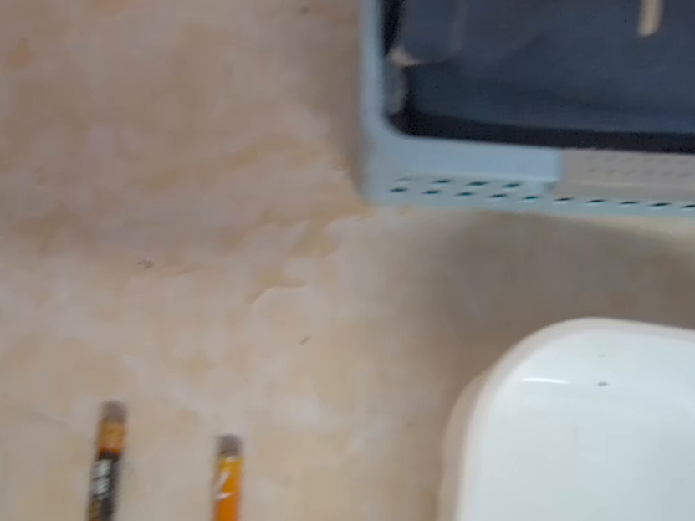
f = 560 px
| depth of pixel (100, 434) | 227 mm |
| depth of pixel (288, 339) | 251 mm |
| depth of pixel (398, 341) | 257 mm |
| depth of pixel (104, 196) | 254 mm |
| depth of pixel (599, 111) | 207 mm |
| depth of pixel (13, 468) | 226 mm |
